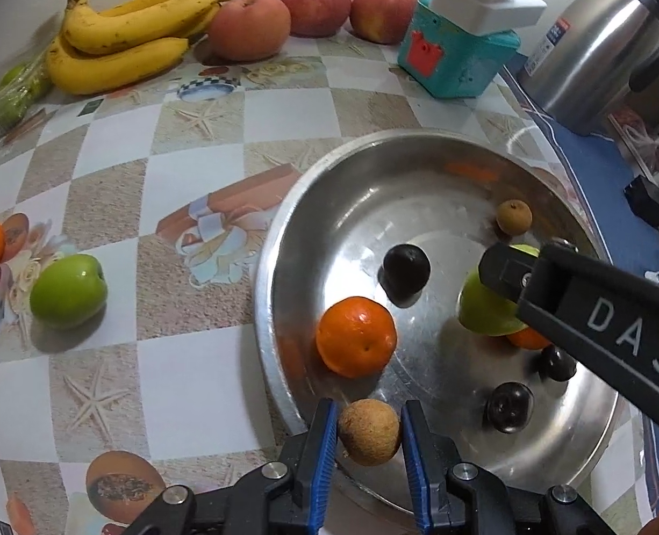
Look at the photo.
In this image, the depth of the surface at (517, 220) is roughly 8 inches.
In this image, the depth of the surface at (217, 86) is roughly 9 inches.
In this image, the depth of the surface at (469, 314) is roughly 6 inches.
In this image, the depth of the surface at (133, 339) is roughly 6 inches.
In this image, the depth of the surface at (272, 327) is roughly 5 inches.
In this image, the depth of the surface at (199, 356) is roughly 6 inches.
